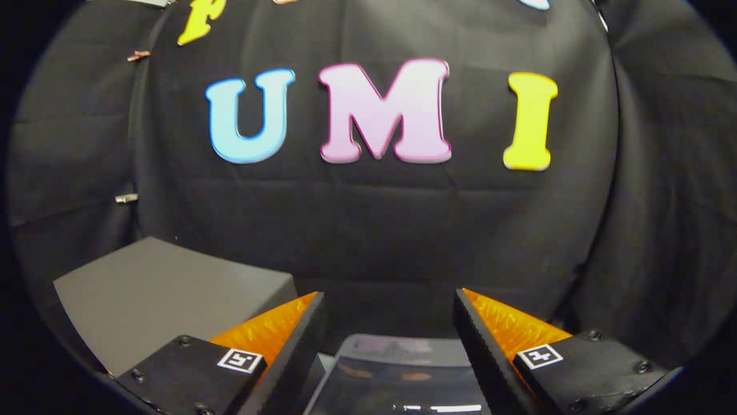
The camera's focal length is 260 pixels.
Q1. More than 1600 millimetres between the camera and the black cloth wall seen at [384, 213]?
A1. no

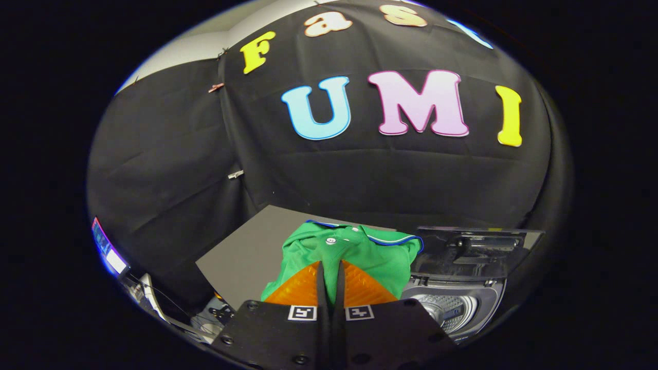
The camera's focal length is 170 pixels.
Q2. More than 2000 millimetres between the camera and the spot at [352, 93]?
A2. no

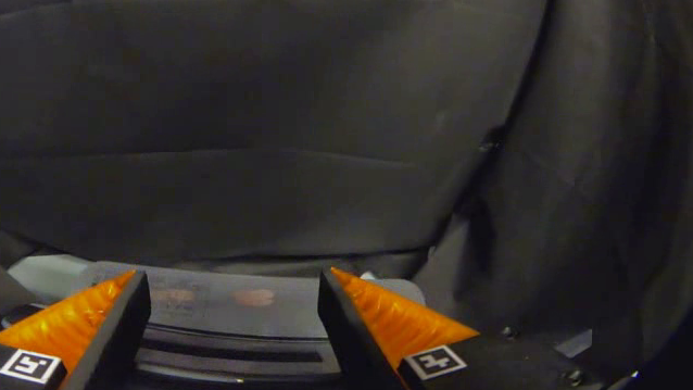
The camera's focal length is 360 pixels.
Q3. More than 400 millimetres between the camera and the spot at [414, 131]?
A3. yes

